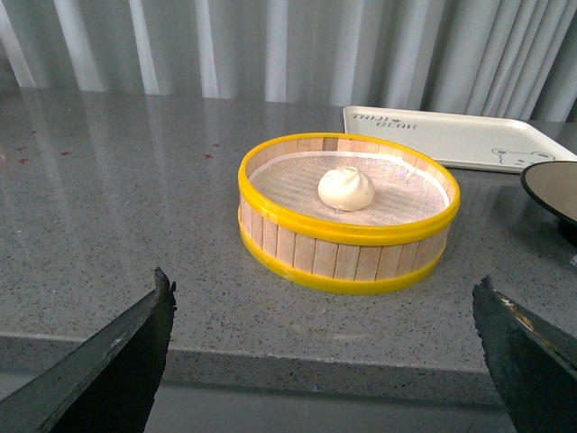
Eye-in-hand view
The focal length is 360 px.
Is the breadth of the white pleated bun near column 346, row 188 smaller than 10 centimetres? yes
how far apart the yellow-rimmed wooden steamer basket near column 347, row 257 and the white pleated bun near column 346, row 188 approx. 9.3 centimetres
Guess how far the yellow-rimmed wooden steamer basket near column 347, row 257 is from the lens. approx. 28.0 centimetres
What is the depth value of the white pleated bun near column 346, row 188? approx. 35.1 centimetres
